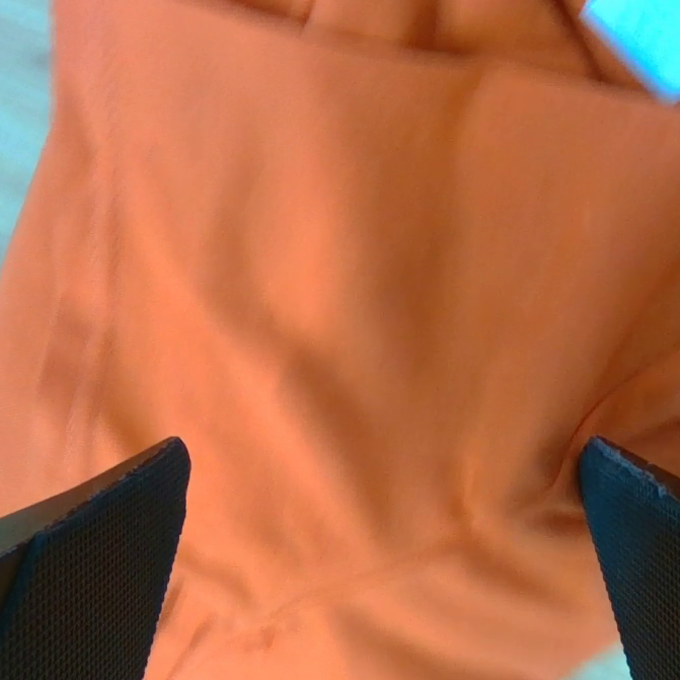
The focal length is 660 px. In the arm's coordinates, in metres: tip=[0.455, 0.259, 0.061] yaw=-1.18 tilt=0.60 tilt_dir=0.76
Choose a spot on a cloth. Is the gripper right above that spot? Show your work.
Cloth: pixel (390, 351)
Spot straight below the gripper: (420, 382)
Error right in the image ≈ -0.008 m
Error up in the image ≈ 0.009 m
Image right, in the arm's axes = (cos(yaw), sin(yaw)) = (cos(-1.18), sin(-1.18)) = (0.381, -0.925)
Image up, in the arm's axes = (-sin(yaw), cos(yaw)) = (0.925, 0.381)
Move = error right × image right + error up × image up = -0.008 × (0.381, -0.925) + 0.009 × (0.925, 0.381) = (0.005, 0.011) m
Target = tip + move = (0.455, 0.259) + (0.005, 0.011) = (0.460, 0.270) m
Distance to move = √(0.005² + 0.011²) = 0.012 m
Lined up (within 0.02 m)? 0.012 < 0.02, so yes
